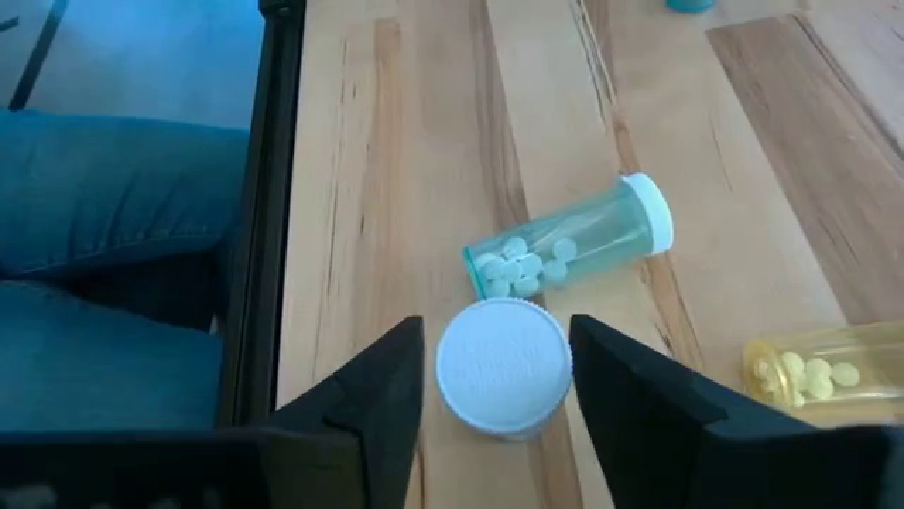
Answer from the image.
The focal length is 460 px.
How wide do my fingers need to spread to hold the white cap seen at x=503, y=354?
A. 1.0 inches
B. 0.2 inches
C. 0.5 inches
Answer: A
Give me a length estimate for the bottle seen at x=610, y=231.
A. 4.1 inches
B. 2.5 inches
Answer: B
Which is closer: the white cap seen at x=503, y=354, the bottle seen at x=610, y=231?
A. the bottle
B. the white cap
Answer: B
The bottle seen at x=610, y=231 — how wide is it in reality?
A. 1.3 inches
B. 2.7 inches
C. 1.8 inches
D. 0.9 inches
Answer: D
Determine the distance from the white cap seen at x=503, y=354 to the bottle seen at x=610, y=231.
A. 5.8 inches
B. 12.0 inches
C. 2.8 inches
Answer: C
